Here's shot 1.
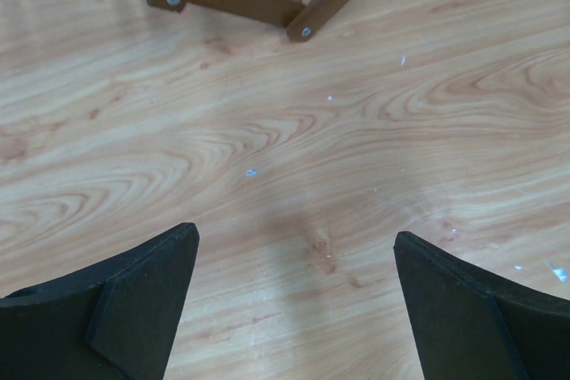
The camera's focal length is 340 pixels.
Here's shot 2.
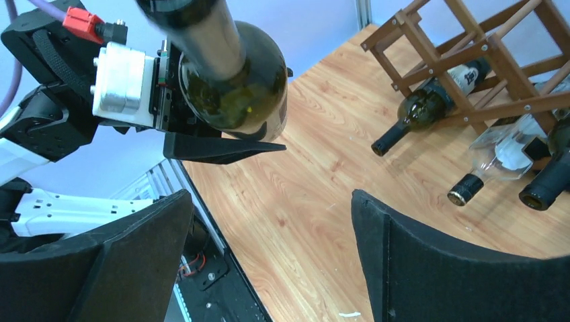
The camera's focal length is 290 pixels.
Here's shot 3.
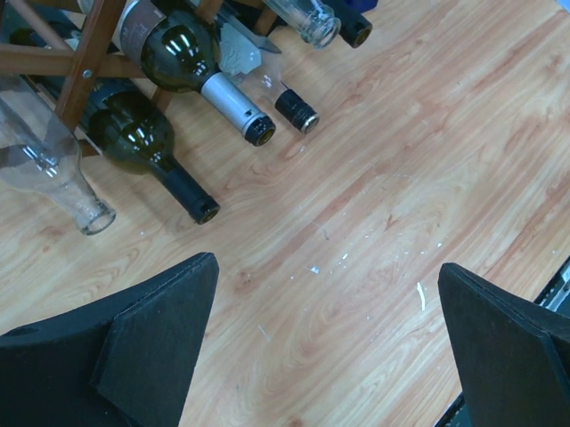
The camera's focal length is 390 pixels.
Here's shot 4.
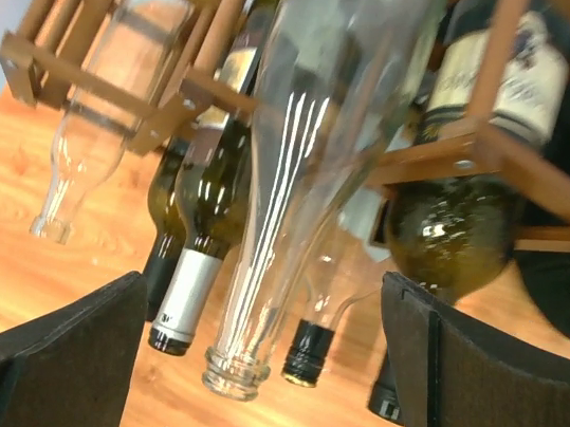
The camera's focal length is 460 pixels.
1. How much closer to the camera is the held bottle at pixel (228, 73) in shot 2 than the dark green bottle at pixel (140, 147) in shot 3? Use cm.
21.4
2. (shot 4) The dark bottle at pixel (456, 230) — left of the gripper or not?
No.
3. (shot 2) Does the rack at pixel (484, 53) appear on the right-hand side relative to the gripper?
Yes.
